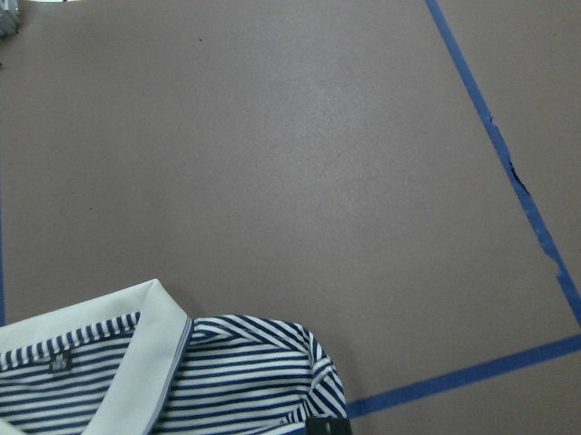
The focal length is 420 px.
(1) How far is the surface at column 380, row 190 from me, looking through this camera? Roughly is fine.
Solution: 33 cm.
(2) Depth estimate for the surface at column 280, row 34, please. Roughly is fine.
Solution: 38 cm.
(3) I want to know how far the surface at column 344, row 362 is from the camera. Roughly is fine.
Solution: 28 cm.
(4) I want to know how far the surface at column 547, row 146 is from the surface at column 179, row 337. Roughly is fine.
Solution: 32 cm.
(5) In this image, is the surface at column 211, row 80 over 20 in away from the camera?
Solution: No.
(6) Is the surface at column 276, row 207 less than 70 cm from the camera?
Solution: Yes.
